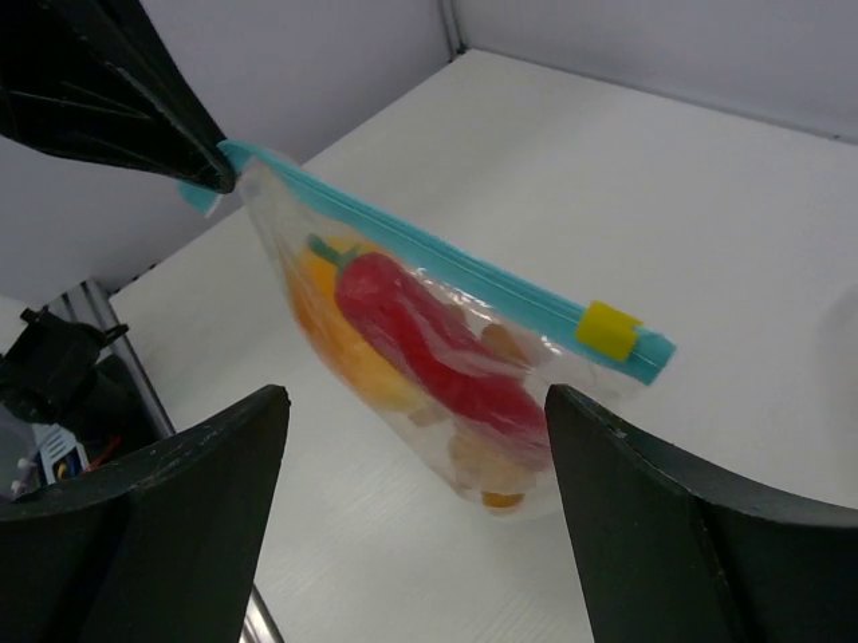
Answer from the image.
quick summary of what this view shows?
A clear bag with a teal top strip and colourful food-like items inside is held up by a black gripper at upper left, above a white table.
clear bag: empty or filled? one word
Filled
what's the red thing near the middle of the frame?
It looks like a red pepper with a green stem.
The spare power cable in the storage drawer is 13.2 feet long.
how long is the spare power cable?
13.2 feet
How far is it, along the gripper's heading, from the fingertips to the yellow slider seen at 610,331?
0.009 metres
